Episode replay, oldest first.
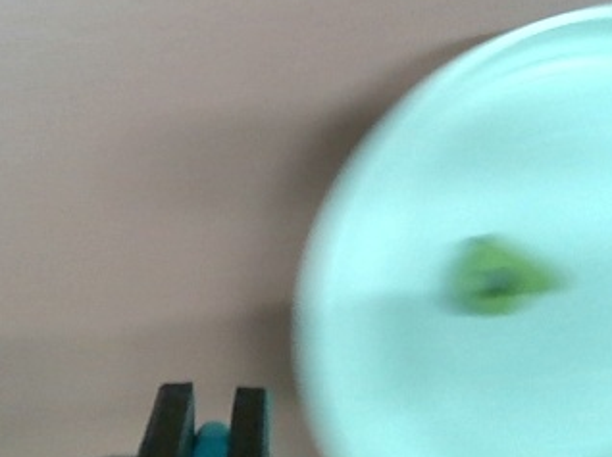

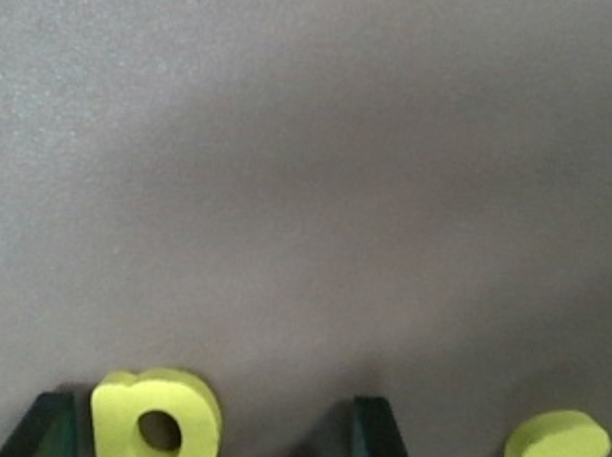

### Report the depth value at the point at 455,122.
Around 151 mm.

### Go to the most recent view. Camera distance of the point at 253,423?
Roughly 161 mm.

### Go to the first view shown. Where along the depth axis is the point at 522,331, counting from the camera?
About 265 mm from the camera.

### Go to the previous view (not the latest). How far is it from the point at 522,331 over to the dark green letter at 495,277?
I'd say 24 mm.

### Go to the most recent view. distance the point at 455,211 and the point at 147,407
I'd say 73 mm.

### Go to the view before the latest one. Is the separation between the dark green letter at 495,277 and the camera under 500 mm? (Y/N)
Y

